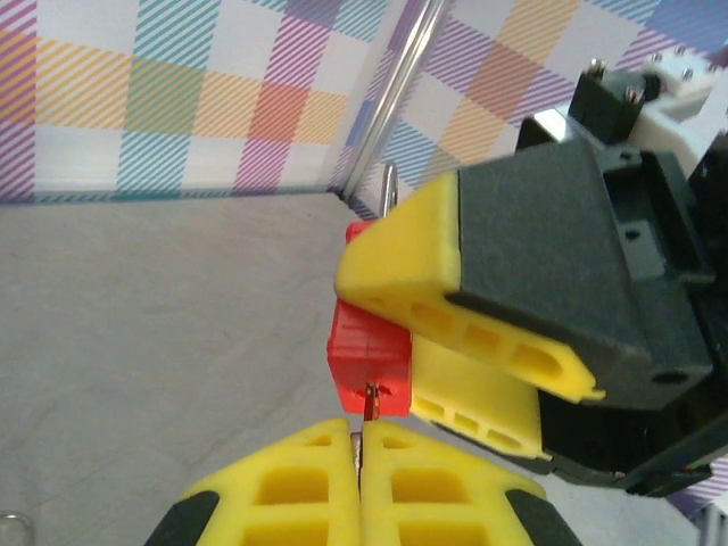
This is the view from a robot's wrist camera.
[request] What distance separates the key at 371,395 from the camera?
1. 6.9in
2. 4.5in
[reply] 2
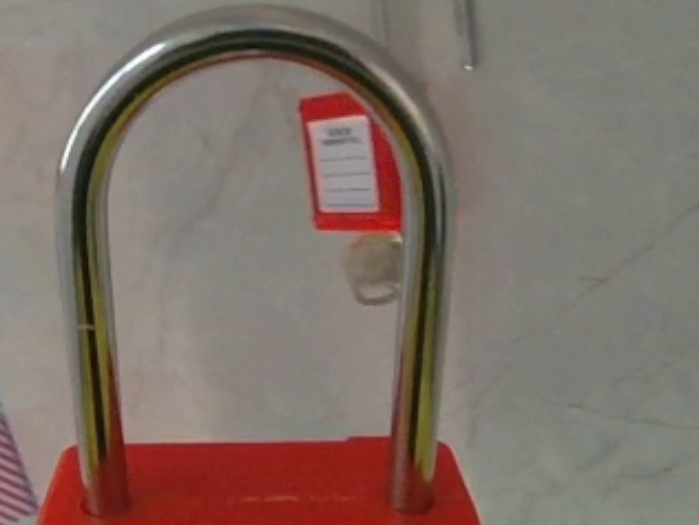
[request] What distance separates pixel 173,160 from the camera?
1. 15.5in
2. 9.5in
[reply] 1
